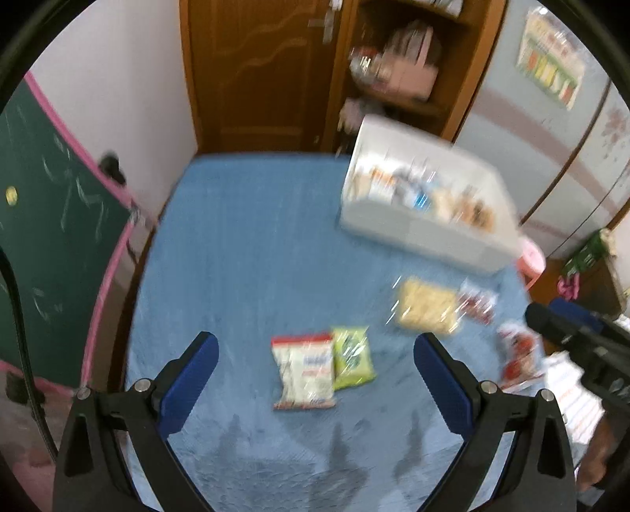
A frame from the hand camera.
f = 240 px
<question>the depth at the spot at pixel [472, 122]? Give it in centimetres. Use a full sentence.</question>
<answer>The camera sees the spot at pixel [472, 122] at a depth of 63.3 centimetres.</answer>
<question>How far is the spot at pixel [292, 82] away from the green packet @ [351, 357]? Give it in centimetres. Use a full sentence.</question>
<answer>The distance from the spot at pixel [292, 82] to the green packet @ [351, 357] is 141.2 centimetres.</answer>
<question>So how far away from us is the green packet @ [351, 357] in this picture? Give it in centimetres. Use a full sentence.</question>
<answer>The distance between the lens and the green packet @ [351, 357] is 25.1 centimetres.</answer>
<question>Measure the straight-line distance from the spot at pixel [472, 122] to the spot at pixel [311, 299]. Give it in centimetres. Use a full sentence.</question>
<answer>The segment joining the spot at pixel [472, 122] and the spot at pixel [311, 299] has a length of 88.4 centimetres.</answer>
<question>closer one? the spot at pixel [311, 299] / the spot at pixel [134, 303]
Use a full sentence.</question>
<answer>Of the spot at pixel [311, 299] and the spot at pixel [134, 303], the lower depth value goes to the spot at pixel [311, 299].</answer>
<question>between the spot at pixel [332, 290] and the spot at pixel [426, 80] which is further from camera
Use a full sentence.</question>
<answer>Ranking the spot at pixel [332, 290] and the spot at pixel [426, 80] by depth, the farther comes out as the spot at pixel [426, 80].</answer>
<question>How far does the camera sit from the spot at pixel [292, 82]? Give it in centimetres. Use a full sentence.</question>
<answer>The spot at pixel [292, 82] appears at a camera distance of 107.7 centimetres.</answer>
